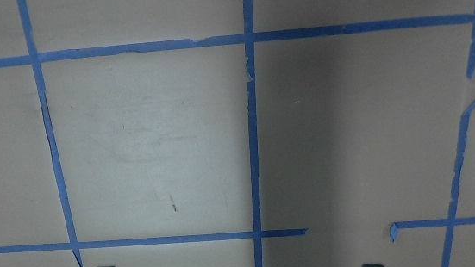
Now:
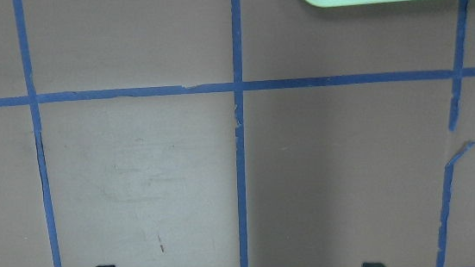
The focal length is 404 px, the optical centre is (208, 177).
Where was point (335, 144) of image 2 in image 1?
[349, 96]
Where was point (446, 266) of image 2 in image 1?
[458, 216]
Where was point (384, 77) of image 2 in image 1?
[400, 23]
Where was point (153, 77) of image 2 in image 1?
[160, 31]
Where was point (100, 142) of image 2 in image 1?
[107, 102]
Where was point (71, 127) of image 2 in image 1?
[77, 87]
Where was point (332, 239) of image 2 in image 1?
[345, 192]
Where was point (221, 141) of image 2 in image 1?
[232, 97]
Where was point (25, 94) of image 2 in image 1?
[26, 53]
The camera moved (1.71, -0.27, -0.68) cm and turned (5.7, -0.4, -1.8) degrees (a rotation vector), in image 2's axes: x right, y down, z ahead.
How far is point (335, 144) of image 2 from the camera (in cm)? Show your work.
In image 1: (349, 96)
Lens distortion: small
Without the rotation = (349, 96) rotated by (-5.7, 0.4, 1.8) degrees = (352, 141)
Parallax in x = 352 - 335 = 17 px
Pixels from centre = 352 - 208 = 144 px
Depth = (focal length · move right - pixels from centre · move ahead) / parallax = (404 · 1.71 - 144 · (-0.68)) / 17 = (690.84 - (-97.92)) / 17 = 788.76 / 17 = 46.4 cm
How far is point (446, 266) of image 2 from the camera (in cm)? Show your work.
In image 1: (458, 216)
Lens distortion: small
Without the rotation = (458, 216) rotated by (-5.7, 0.4, 1.8) degrees = (464, 265)
Parallax in x = 464 - 446 = 18 px
Pixels from centre = 464 - 208 = 256 px
Depth = (focal length · move right - pixels from centre · move ahead) / parallax = (404 · 1.71 - 256 · (-0.68)) / 18 = (690.84 - (-174.08)) / 18 = 864.92 / 18 = 48.1 cm
